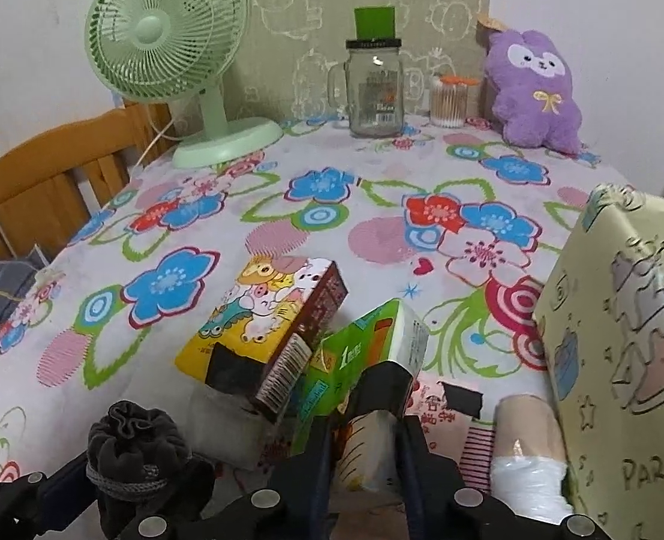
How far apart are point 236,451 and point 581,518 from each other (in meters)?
0.14

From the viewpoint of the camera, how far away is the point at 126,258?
0.32 m

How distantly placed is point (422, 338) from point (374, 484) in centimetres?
5.8

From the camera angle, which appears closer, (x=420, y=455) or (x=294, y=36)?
(x=420, y=455)

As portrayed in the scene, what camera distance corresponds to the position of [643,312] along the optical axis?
8.3cm

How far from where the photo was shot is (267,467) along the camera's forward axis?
14.9 cm

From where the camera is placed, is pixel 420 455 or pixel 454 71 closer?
pixel 420 455

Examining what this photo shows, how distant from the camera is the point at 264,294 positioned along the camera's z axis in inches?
6.29

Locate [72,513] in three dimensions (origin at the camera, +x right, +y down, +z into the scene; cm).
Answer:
(-9.8, 8.1, 8.7)

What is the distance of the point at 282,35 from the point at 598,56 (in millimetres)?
536

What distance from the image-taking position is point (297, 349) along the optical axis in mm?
148

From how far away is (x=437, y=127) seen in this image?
516 mm

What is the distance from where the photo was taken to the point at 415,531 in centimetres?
6.4

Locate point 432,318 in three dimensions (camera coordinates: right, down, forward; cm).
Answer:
(5.9, 2.8, 21.1)

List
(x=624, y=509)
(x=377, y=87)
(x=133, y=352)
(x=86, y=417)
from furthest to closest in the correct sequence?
1. (x=377, y=87)
2. (x=133, y=352)
3. (x=86, y=417)
4. (x=624, y=509)

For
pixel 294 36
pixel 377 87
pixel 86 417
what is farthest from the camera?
pixel 294 36

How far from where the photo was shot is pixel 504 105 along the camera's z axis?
0.44m

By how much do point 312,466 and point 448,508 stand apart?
36 mm

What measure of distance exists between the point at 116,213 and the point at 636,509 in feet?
1.73

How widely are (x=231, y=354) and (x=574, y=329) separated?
145 mm

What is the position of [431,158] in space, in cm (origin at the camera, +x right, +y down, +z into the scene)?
(11.2, -13.3, 40.8)

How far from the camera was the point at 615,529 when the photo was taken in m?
0.07
